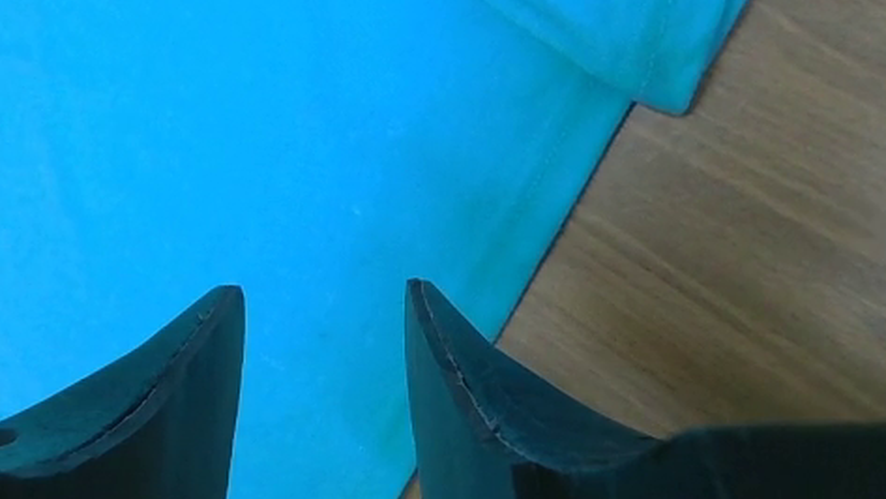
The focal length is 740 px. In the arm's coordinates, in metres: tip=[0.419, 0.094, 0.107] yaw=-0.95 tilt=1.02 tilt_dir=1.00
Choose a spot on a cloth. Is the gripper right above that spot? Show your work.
Cloth: pixel (122, 30)
Spot straight below the gripper: (468, 279)
Gap right in the image ~ -0.141 m
Gap up in the image ~ 0.093 m
Image right, in the arm's axes = (cos(yaw), sin(yaw)) = (cos(-0.95), sin(-0.95)) = (0.582, -0.813)
Image up, in the arm's axes = (-sin(yaw), cos(yaw)) = (0.813, 0.582)
Move = gap right * image right + gap up * image up = -0.141 * (0.582, -0.813) + 0.093 * (0.813, 0.582) = (-0.006, 0.169) m
Target = tip + move = (0.419, 0.094) + (-0.006, 0.169) = (0.413, 0.263) m
Length of the move = sqrt((-0.006)**2 + 0.169**2) = 0.169 m
Lined up (within 0.02 m)? 0.169 >= 0.02, so no
